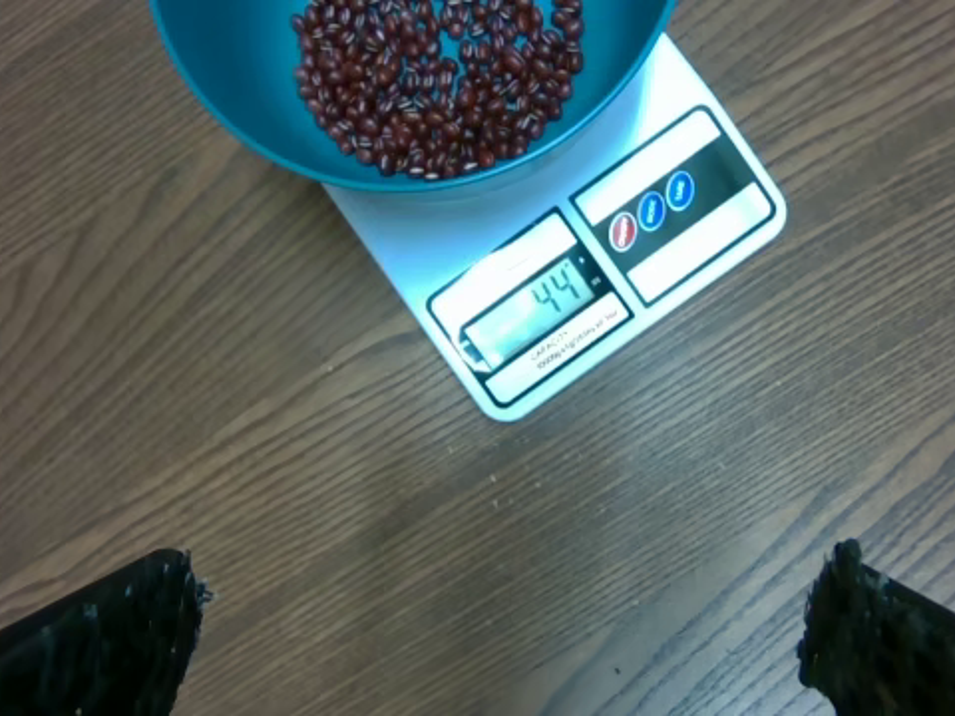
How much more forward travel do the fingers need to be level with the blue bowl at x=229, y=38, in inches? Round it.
Around 7 inches forward.
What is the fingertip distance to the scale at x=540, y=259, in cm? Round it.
My estimate: 19 centimeters.
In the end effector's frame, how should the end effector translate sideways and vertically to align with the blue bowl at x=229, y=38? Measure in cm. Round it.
The gripper should go 10 centimeters left and 7 centimeters up.
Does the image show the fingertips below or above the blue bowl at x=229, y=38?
In the image, the fingertips are below the blue bowl at x=229, y=38.
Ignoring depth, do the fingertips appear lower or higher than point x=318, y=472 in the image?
The fingertips are lower in the image.
